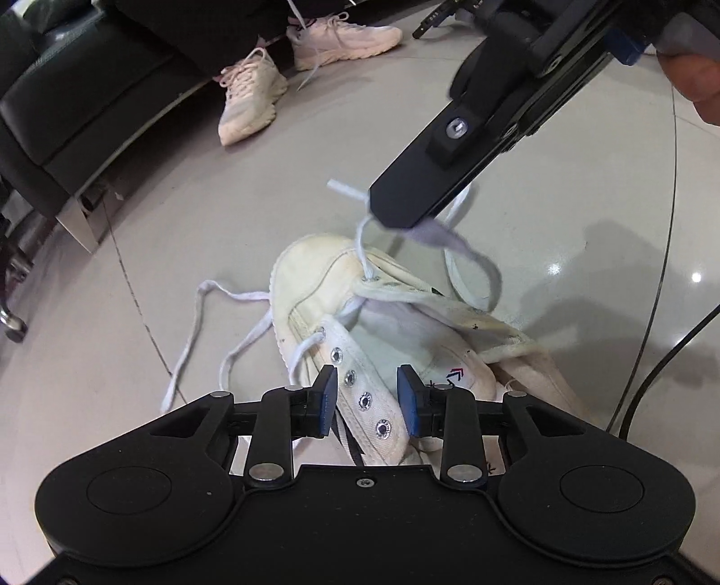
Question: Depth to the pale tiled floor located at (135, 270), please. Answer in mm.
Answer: Around 401 mm

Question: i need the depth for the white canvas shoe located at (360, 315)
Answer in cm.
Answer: Around 19.6 cm

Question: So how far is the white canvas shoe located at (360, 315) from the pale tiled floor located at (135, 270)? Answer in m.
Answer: Around 0.384 m

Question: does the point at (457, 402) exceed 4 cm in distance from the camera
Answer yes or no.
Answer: Yes

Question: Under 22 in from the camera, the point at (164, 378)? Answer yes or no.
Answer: Yes

